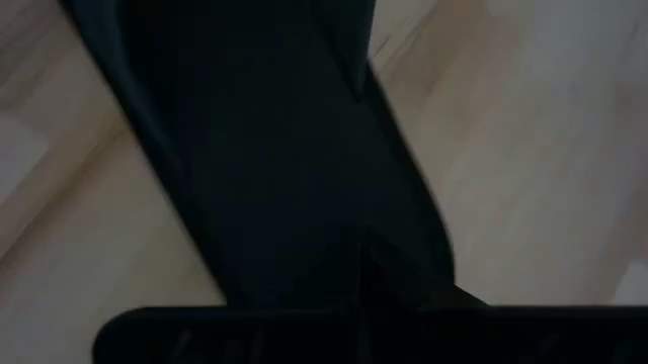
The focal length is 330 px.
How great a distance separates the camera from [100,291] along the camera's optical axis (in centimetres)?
12.4

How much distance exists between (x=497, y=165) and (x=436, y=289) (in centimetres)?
10.9

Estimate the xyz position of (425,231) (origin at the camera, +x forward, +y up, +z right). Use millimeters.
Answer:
(141, -20, 43)

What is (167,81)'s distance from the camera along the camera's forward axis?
0.444 ft

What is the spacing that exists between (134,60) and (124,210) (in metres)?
0.062

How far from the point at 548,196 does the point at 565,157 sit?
2.2 centimetres

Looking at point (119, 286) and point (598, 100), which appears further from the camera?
point (598, 100)

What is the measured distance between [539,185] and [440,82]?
0.067 meters

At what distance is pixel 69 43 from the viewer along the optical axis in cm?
13.5

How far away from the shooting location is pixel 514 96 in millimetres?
157

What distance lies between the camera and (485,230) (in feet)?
0.478

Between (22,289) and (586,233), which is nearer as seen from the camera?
(22,289)

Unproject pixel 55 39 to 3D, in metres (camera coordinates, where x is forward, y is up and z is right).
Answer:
(0.135, 0.060, -0.112)

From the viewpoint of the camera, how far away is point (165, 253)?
5.06 inches

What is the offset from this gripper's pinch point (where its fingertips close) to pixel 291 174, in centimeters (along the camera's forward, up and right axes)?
(2.8, 2.4, -2.5)

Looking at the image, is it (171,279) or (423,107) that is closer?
(171,279)

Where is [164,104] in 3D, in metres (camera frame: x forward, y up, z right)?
(0.134, 0.033, -0.067)

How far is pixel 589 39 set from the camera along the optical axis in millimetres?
166

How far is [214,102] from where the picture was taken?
137 mm

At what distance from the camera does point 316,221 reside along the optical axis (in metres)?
0.137

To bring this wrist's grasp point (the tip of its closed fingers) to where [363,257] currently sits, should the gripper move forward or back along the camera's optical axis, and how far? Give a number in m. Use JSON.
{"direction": "back", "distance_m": 0.027}

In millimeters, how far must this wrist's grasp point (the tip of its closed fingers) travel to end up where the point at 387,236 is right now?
33

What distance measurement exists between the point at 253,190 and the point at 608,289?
0.166 meters

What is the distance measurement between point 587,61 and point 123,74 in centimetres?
21.9

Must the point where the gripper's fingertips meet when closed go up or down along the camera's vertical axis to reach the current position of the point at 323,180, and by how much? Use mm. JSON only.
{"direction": "up", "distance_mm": 21}
